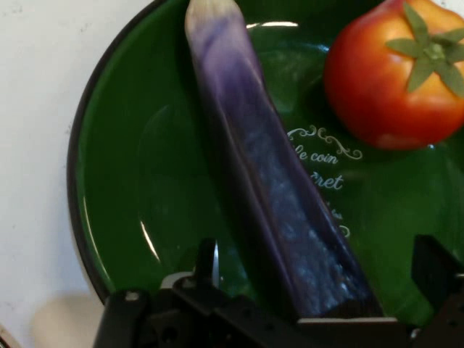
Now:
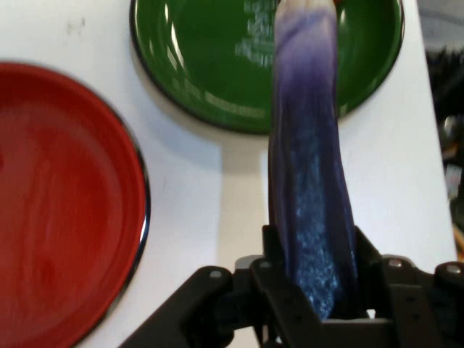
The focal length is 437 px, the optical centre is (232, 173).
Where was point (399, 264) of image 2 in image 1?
on the gripper
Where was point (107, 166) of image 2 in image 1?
out of view
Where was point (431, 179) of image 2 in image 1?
out of view
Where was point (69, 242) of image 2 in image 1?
out of view
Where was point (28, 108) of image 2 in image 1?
out of view
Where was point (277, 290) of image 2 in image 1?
on the gripper
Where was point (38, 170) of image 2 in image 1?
out of view
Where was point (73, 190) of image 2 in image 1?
out of view
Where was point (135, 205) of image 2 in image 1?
out of view
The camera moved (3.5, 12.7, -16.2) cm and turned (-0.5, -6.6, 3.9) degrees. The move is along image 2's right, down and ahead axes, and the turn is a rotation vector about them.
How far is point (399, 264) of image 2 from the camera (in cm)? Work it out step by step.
Match in image 1: it moves with the camera, so can't triangulate
Estimated depth ~ 13.5 cm
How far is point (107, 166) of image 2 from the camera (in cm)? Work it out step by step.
Match in image 1: out of view, so can't triangulate
Estimated depth ~ 35.1 cm
